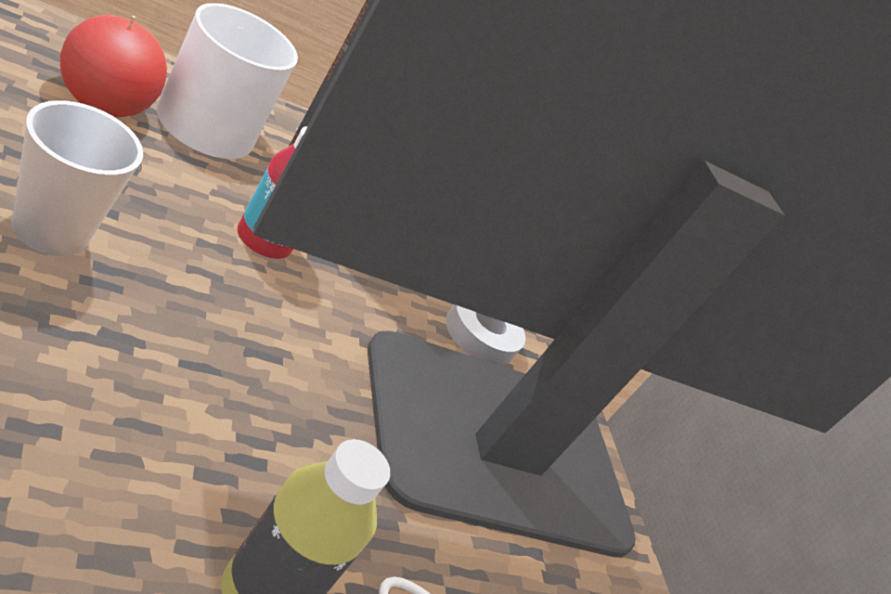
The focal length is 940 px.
Depth reading at the monitor at (602, 227)?
[1] 123 cm [2] 60 cm [3] 85 cm
[2]
Range to pixel (171, 272)?
[1] 22 cm [2] 68 cm [3] 39 cm [4] 13 cm
[2]
how far is pixel (135, 178) from the bottle at (312, 526) in real life
[1] 24 cm [2] 39 cm
[2]
Is the gap between the camera and the bottle at (312, 526) smaller than 30 cm?
[1] Yes [2] No
[2]
What's the camera depth reading for the cup at (63, 187)?
[1] 59 cm [2] 40 cm
[1]
Checking: how far is pixel (810, 111) from my camera right now?
[1] 56 cm [2] 33 cm
[1]
Work out whether pixel (554, 154) or pixel (535, 437) is the more distant one.
[1] pixel (554, 154) [2] pixel (535, 437)
[2]
Next: pixel (613, 120) or pixel (135, 178), which is closer to the camera?
[1] pixel (613, 120) [2] pixel (135, 178)
[1]
